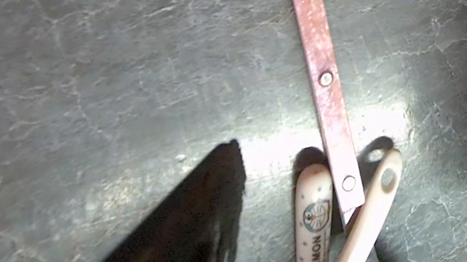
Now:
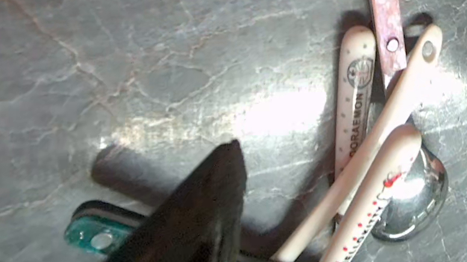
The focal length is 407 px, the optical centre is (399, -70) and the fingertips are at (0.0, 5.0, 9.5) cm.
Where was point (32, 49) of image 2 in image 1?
out of view
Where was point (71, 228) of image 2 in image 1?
out of view
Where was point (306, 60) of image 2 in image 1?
[261, 205]
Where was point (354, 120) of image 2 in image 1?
out of view
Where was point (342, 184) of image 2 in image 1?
out of view
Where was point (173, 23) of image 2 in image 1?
[119, 192]
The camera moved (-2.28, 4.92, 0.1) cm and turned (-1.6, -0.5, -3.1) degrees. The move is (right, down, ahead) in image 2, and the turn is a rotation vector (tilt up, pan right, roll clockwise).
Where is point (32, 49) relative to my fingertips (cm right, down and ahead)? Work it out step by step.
Match in image 1: out of view, so can't triangulate
Estimated depth: about 13.9 cm
Right of the camera: about -12.6 cm
Down from the camera: about 3.8 cm
Offset = (right, down, depth) - fingertips = (-12.6, 3.8, 13.9) - (0.0, 5.0, 9.5) = (-12.6, -1.2, 4.4) cm
Between the fingers? no
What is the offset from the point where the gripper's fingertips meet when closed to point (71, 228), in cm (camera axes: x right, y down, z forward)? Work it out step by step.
Match in image 1: out of view, so can't triangulate
Estimated depth: about 13.6 cm
Right of the camera: about -11.0 cm
Down from the camera: about 9.4 cm
Offset = (right, down, depth) - fingertips = (-11.0, 9.4, 13.6) - (0.0, 5.0, 9.5) = (-11.0, 4.4, 4.1) cm
Between the fingers? no
